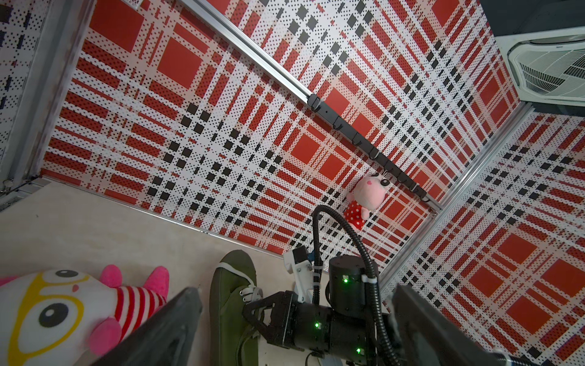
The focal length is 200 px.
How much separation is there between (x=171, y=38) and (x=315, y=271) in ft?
1.69

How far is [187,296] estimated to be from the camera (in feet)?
0.29

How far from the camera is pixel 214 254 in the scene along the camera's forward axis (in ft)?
1.74

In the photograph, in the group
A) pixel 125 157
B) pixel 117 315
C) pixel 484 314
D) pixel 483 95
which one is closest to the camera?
pixel 117 315

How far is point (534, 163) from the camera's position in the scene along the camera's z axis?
0.72 meters

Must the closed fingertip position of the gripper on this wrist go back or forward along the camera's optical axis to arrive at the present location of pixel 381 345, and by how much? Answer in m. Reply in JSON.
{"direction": "forward", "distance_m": 0.157}

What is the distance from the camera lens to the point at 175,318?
80 mm

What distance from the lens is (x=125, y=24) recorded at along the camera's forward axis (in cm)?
39.0

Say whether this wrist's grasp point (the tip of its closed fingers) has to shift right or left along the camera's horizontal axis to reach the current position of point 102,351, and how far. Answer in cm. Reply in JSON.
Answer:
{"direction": "left", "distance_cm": 21.1}

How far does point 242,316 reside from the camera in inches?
14.17

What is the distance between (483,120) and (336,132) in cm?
61.8

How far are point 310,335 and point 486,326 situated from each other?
73.4 cm

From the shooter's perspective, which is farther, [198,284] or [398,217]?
[398,217]

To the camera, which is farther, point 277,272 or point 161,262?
point 277,272

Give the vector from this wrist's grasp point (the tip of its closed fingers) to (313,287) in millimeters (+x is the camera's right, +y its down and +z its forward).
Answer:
(31, 118, 251)

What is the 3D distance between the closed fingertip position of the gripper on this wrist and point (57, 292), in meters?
0.30

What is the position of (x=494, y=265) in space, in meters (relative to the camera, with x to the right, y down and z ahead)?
(0.679, 0.268, 0.698)

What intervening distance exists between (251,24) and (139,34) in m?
0.22

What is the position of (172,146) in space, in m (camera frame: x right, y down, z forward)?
(-0.303, -0.080, 0.507)

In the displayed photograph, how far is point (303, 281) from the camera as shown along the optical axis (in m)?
0.35

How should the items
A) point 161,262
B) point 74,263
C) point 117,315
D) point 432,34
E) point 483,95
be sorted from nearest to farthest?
point 117,315 → point 74,263 → point 161,262 → point 432,34 → point 483,95

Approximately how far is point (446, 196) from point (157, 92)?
1071 millimetres

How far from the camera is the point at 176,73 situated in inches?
17.56

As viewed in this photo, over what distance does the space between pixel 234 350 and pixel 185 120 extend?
1.485 ft

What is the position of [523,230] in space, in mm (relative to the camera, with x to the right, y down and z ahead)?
(753, 153, 675)

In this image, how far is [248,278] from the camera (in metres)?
0.42

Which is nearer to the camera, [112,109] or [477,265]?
[112,109]
